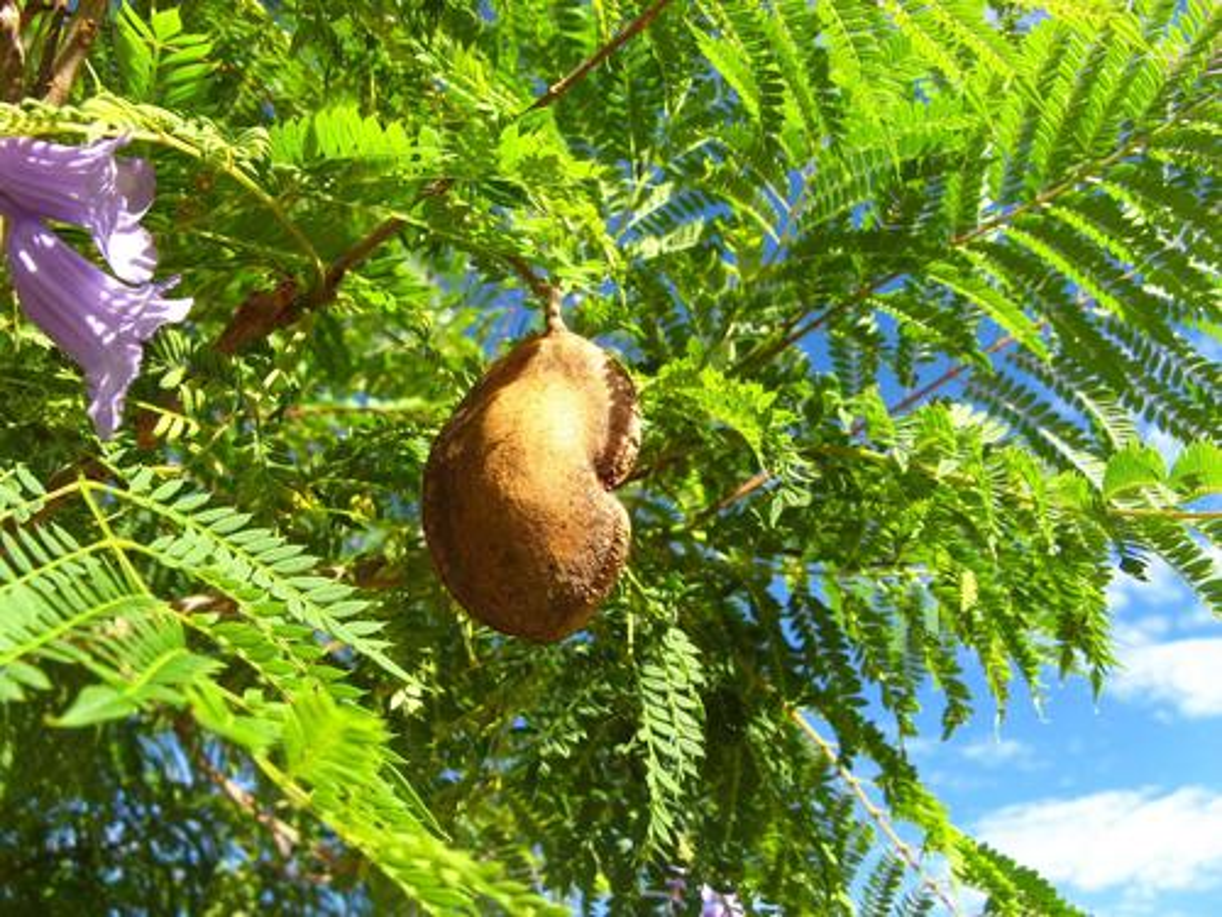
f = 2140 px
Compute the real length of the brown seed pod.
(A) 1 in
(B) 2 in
B
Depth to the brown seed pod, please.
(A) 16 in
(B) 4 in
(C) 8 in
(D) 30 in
A
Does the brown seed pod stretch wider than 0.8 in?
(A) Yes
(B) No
A
